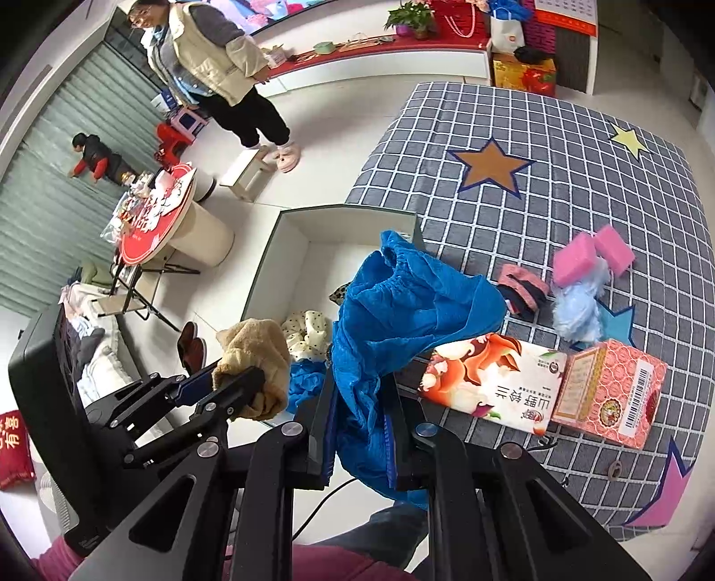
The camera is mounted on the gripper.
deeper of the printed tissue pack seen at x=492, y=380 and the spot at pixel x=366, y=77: the spot at pixel x=366, y=77
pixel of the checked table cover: x=559, y=188
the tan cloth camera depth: 18 cm
